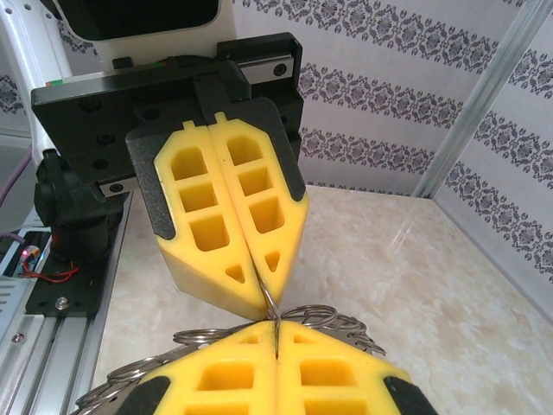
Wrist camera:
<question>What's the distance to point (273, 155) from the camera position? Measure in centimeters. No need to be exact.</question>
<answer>roughly 12 cm</answer>
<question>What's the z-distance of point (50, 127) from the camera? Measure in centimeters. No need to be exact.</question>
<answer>roughly 11 cm</answer>
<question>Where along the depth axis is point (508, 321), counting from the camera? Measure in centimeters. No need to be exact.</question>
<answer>roughly 56 cm</answer>
